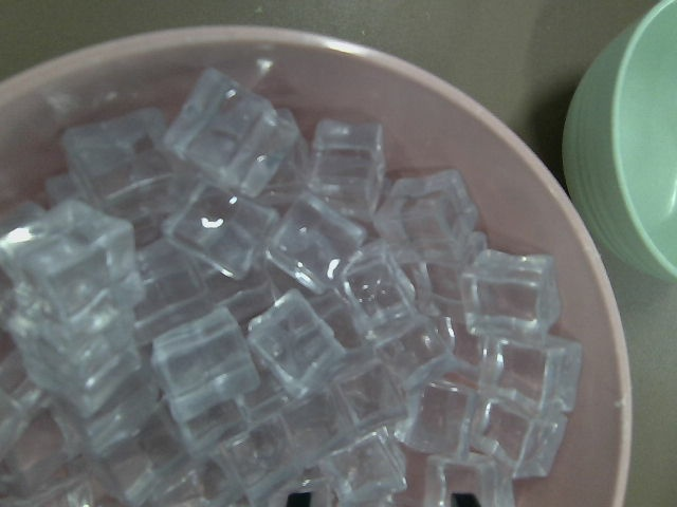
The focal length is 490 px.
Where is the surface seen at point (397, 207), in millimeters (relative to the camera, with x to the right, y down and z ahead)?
(19, -14, 158)

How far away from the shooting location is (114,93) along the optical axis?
0.117 m

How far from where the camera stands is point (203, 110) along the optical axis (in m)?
0.125

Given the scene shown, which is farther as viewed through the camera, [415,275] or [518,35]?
[518,35]

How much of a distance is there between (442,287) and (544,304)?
0.032 meters

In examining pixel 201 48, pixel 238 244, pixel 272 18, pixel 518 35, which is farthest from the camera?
pixel 518 35

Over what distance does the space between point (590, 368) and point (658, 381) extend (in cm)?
17.0

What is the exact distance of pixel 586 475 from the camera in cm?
14.9

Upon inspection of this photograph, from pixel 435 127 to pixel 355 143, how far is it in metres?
0.024

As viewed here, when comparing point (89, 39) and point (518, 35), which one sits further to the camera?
point (518, 35)

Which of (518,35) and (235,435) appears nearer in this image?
(235,435)

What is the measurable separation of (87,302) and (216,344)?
0.130 feet

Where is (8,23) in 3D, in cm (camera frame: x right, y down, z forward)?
(-11.8, -8.2, 17.3)

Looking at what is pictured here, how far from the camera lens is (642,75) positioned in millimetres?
253

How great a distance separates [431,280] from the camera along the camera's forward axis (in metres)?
0.166

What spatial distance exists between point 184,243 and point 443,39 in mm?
164

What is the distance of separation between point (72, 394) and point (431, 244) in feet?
0.366

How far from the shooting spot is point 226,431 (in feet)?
0.505

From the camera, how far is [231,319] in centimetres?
14.7

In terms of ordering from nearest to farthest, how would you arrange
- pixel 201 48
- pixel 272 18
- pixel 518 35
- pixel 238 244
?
1. pixel 201 48
2. pixel 238 244
3. pixel 272 18
4. pixel 518 35

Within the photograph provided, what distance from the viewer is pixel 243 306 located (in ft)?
0.492

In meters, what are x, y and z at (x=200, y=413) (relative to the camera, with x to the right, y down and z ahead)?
(-0.042, 0.049, 0.147)

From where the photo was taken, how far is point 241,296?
0.490 feet
